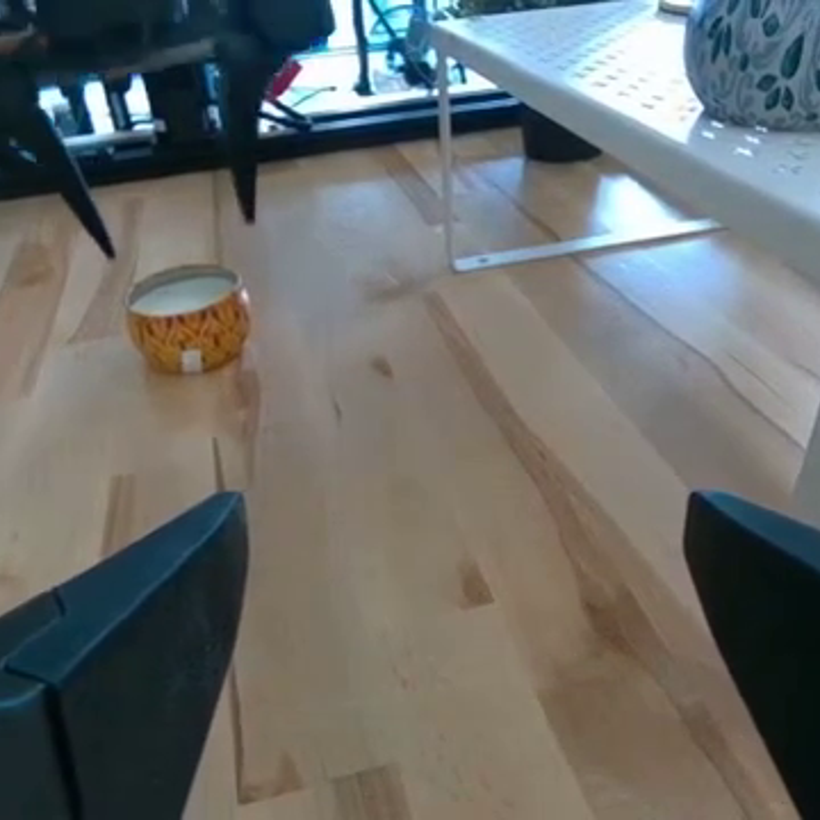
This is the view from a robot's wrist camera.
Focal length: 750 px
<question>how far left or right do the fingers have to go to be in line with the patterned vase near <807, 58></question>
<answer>right: 8.5 centimetres</answer>
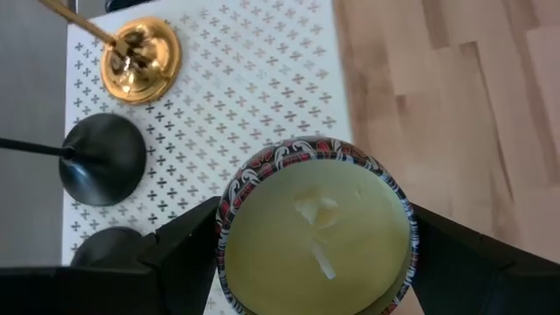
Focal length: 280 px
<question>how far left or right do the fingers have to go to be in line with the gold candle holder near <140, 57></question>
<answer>left: 10.9 centimetres</answer>
